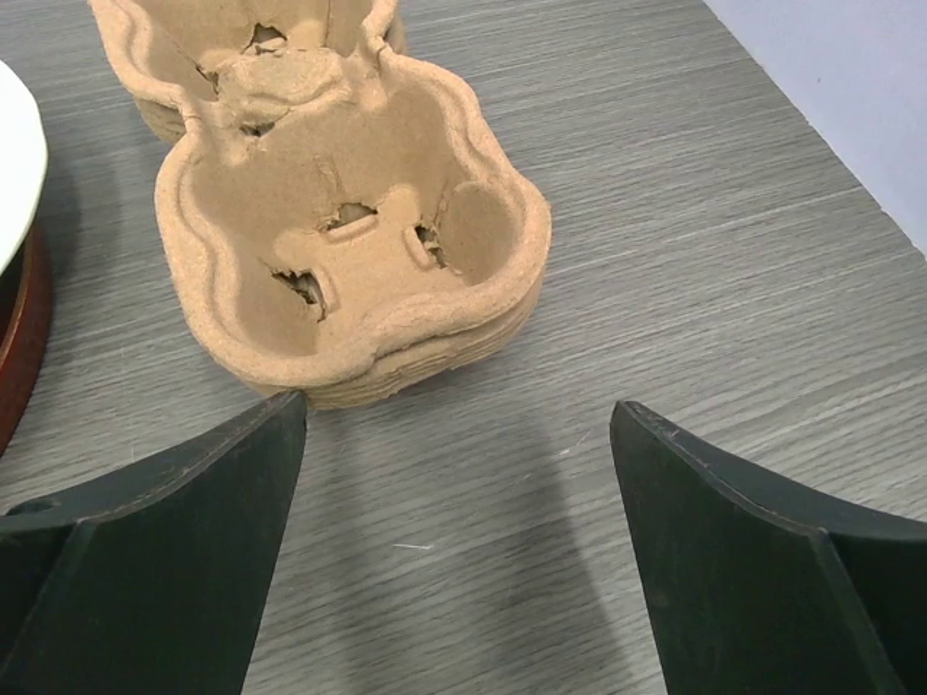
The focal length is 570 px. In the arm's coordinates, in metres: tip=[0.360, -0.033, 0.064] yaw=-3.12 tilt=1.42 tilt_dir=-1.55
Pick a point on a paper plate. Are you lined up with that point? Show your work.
Paper plate: at (23, 162)
Spot straight below the gripper: (457, 478)
Offset right in the image ≈ -0.157 m
Offset up in the image ≈ 0.099 m
Image right, in the arm's axes = (cos(yaw), sin(yaw)) = (cos(-3.12), sin(-3.12)) = (-1.000, -0.022)
Image up, in the arm's axes = (-sin(yaw), cos(yaw)) = (0.022, -1.000)
Move = offset right × image right + offset up × image up = -0.157 × (-1.000, -0.022) + 0.099 × (0.022, -1.000) = (0.159, -0.096) m
Goal = tip + move = (0.360, -0.033) + (0.159, -0.096) = (0.519, -0.129) m
Distance to move = √(0.159² + (-0.096)²) = 0.186 m
Lined up (within 0.02 m)? 0.186 ≥ 0.02, so no
